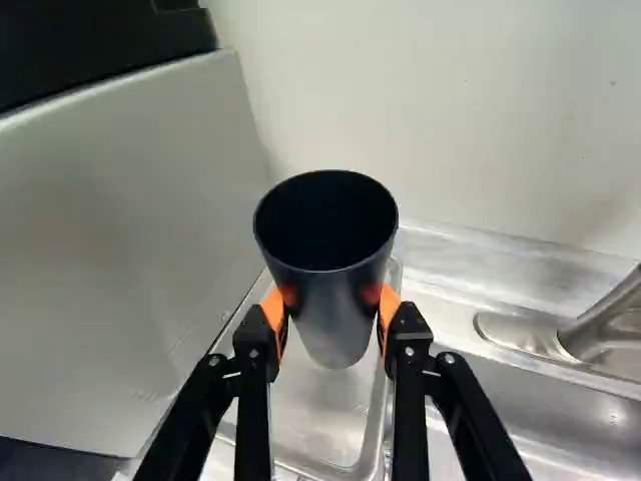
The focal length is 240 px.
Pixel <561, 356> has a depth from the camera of 319 millimeters.
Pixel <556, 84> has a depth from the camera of 237 millimeters.
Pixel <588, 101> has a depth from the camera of 236 millimeters.
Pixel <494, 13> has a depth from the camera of 218 millimeters.
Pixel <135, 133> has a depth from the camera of 180 millimeters.
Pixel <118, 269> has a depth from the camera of 192 millimeters.
